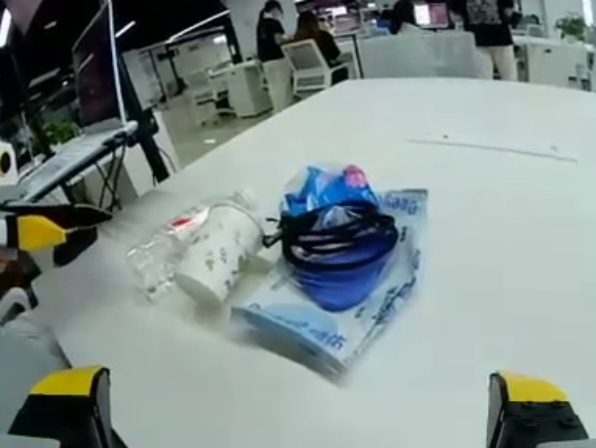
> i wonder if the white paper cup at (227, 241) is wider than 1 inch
Yes
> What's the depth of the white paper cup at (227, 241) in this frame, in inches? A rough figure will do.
11 inches
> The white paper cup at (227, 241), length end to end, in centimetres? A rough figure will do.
10 centimetres
